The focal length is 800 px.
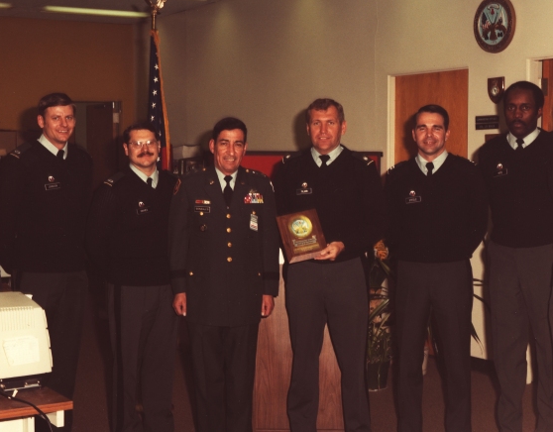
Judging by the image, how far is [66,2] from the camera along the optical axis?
8.56m

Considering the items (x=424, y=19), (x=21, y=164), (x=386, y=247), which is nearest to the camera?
(x=21, y=164)

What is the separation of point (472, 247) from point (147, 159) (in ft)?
5.30

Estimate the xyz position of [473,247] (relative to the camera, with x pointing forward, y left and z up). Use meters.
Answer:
(3.88, -0.95, -0.15)

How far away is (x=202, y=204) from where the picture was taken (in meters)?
3.71

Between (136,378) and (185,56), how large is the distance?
6.02 metres

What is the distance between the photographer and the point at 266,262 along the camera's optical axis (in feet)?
12.5

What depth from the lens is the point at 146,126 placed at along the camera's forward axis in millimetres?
3829

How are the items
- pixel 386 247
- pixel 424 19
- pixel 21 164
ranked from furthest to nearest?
pixel 424 19, pixel 386 247, pixel 21 164

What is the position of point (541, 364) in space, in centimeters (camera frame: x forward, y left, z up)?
(384, -127, -71)

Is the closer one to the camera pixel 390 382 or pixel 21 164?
pixel 21 164

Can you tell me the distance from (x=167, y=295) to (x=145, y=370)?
0.40 m

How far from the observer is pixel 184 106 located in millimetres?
9303

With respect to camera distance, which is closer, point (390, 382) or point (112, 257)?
point (112, 257)

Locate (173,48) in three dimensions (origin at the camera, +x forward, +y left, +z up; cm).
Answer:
(941, 120, 197)

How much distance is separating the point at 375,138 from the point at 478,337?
74.5 inches

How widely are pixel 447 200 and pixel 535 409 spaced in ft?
5.58

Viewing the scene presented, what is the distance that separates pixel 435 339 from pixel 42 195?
2.30 m

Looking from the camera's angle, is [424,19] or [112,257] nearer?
[112,257]

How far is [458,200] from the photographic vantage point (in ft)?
12.6

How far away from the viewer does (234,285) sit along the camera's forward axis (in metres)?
3.71

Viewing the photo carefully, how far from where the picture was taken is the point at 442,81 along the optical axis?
6094 mm

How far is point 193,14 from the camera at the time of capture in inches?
358
